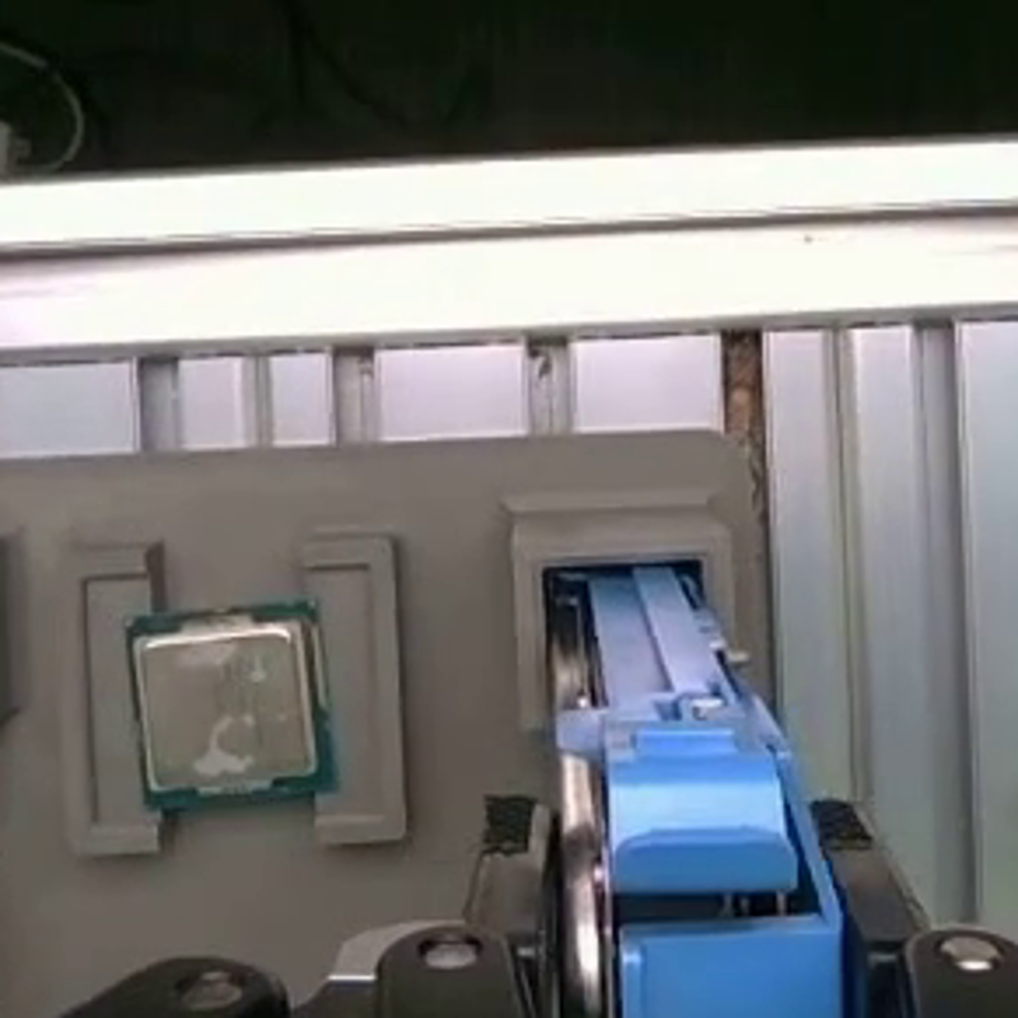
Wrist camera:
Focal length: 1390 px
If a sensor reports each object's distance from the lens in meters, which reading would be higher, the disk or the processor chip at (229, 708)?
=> the processor chip
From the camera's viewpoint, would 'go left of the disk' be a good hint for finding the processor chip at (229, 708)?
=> yes
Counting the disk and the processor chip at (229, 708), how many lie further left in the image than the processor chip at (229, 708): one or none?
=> none
